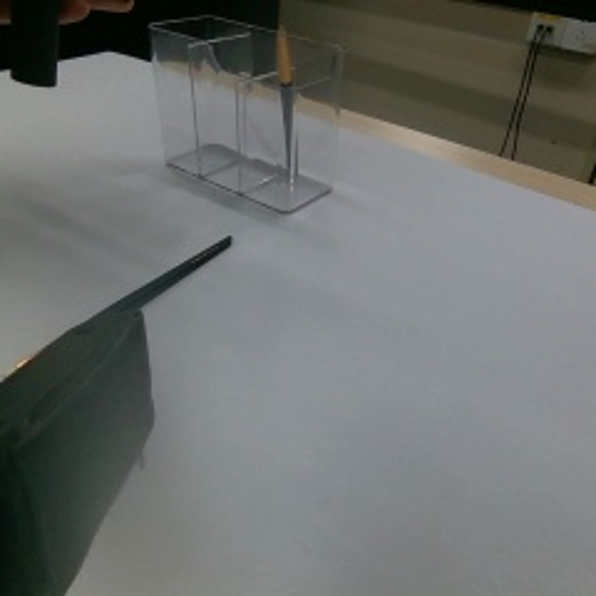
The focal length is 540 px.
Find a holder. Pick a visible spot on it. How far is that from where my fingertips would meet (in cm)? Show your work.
Where the fingertips would meet: pixel (384, 328), depth ≈ 11.2 cm
Holder: pixel (244, 112), depth ≈ 34.4 cm
Ahead = object depth - fingertip depth = 34.4 - 11.2 = 23.2 cm
Right of the fingertips ≈ -7.1 cm
Down from the fingertips ≈ -12.4 cm
Straight-line distance = sqrt(ahead^2 + right^2 + down^2) = sqrt(23.2^2 + (-7.1)^2 + (-12.4)^2) = 27.2 cm
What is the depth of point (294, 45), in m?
0.367
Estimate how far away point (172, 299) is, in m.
0.286
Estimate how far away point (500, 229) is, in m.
0.372
